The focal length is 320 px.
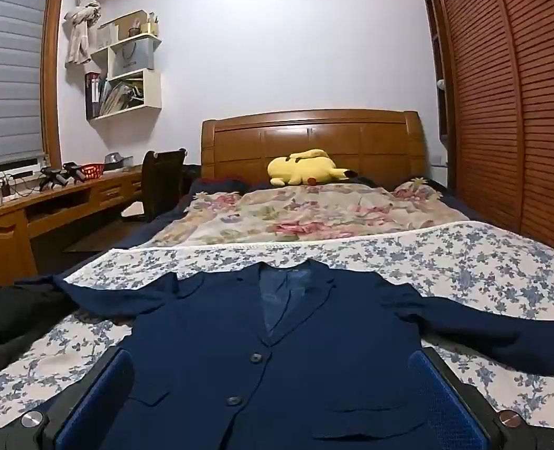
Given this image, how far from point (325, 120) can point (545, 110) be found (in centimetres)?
152.0

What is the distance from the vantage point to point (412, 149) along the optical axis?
6.369 ft

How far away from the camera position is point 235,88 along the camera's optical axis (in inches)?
78.89

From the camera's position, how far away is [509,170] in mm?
811

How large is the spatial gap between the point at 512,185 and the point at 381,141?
124.6cm

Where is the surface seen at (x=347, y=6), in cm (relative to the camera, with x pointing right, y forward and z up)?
(46.7, 183.6, 147.1)

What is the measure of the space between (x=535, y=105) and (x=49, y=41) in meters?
2.57

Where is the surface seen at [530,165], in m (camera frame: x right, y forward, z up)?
(0.644, 0.657, 0.165)

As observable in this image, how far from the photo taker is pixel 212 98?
202.2 cm

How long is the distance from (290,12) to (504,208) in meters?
1.79

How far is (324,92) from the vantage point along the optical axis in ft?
6.54

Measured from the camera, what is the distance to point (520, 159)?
0.71 metres

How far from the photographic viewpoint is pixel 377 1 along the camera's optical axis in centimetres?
181.2

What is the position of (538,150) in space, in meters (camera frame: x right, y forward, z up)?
(0.624, 0.601, 0.194)

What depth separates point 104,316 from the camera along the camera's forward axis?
1.069 feet

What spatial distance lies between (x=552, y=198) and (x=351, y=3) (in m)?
1.92

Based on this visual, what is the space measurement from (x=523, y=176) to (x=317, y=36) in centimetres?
166.7

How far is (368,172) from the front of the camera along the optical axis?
199.1cm
